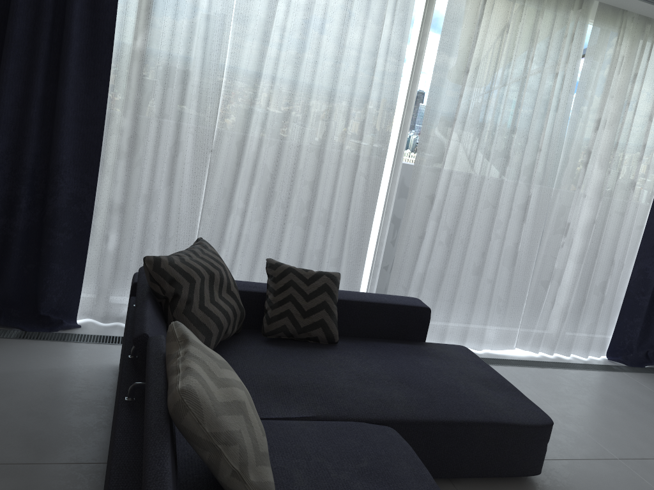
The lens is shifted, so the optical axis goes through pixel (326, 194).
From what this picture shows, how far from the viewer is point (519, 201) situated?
13.0 ft

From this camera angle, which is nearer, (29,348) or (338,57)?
(29,348)

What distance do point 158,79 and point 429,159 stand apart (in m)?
1.77

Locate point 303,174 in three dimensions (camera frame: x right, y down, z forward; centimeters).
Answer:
(-15, -13, 357)

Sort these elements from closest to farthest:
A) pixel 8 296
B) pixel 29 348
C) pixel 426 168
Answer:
pixel 29 348
pixel 8 296
pixel 426 168

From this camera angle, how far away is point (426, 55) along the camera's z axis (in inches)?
150

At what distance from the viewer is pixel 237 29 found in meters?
3.26

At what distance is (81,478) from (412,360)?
1.56 meters

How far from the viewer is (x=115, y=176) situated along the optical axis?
10.6 feet

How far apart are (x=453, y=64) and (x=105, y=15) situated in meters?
2.12

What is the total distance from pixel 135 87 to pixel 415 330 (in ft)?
6.83

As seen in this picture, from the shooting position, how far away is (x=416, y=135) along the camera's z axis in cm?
389

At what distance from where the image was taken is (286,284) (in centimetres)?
284

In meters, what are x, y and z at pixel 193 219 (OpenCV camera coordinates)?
(-0.80, 0.15, 3.38)

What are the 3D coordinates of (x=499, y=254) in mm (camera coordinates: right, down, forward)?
(1214, 425, 3977)

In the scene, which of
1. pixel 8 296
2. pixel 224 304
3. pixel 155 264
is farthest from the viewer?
pixel 8 296

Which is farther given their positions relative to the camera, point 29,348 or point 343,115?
point 343,115

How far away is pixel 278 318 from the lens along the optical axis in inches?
108

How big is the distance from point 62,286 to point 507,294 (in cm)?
292

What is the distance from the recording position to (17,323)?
10.2 ft

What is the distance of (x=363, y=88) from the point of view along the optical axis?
3.54 m

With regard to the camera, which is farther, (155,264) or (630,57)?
(630,57)

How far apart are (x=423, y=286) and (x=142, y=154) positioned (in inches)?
79.1
